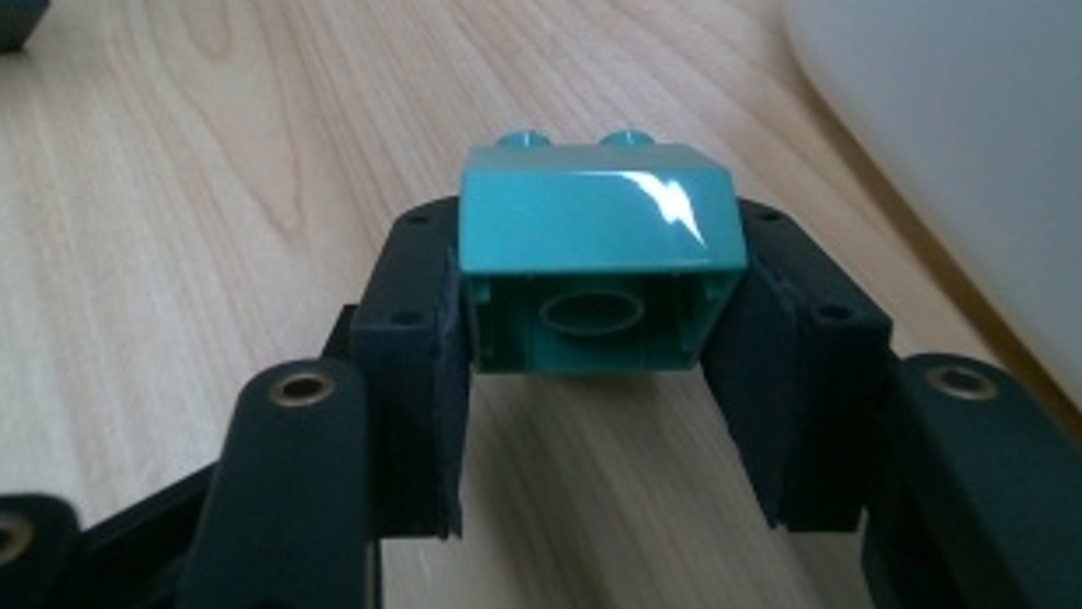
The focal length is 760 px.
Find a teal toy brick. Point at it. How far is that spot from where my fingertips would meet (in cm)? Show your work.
Where the fingertips would meet: at (584, 247), depth ≈ 11.2 cm
Teal toy brick: at (600, 253), depth ≈ 8.1 cm
Ahead = object depth - fingertip depth = 8.1 - 11.2 = -3.1 cm
Right of the fingertips ≈ -0.1 cm
Down from the fingertips ≈ -0.1 cm
Straight-line distance = √(ahead² + right² + down²) = √((-3.1)² + (-0.1)² + (-0.1)²) = 3.1 cm
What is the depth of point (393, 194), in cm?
13.9
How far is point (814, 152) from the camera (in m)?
0.147
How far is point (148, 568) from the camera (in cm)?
6.1
